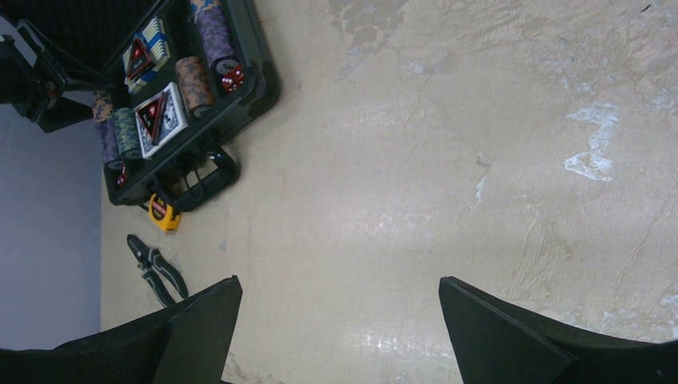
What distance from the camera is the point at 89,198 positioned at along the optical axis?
2.108 feet

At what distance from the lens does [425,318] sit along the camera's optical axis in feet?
1.066

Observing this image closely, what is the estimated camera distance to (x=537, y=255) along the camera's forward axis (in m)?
0.279

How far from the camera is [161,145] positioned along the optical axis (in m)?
0.449

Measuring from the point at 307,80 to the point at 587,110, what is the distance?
0.915 feet

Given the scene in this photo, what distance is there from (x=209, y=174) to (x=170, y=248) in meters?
0.159

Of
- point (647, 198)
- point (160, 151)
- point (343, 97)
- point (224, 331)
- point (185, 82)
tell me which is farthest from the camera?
point (160, 151)

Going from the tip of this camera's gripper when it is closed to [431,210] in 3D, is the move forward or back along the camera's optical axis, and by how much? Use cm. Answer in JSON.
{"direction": "forward", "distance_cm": 17.9}

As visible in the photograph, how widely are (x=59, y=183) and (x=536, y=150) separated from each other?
0.734m

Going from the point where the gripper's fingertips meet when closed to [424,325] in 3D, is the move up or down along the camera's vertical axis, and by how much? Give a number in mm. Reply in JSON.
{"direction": "down", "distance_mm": 85}

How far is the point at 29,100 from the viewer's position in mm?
459

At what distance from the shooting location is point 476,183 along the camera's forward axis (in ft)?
1.002

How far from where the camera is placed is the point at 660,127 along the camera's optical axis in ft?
0.796

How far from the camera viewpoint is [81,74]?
1.600 ft

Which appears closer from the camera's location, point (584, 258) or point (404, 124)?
point (584, 258)

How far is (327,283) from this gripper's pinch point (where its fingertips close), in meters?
0.244

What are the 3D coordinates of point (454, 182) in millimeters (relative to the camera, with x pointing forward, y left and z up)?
(315, -99, 12)

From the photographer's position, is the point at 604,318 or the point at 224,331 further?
the point at 604,318

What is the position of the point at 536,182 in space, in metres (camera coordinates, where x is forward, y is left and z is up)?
(0.281, -0.156, 0.011)

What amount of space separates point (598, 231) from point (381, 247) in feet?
0.593

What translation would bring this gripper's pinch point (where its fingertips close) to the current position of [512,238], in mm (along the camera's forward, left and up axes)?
(143, -142, 1)

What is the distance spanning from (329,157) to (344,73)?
0.093 metres

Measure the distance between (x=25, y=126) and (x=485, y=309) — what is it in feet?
2.472

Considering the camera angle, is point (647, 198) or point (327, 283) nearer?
point (647, 198)

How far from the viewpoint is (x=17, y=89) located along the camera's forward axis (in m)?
0.447

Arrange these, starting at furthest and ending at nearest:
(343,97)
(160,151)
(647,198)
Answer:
(160,151) > (343,97) > (647,198)

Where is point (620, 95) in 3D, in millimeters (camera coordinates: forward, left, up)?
(255, -204, 75)
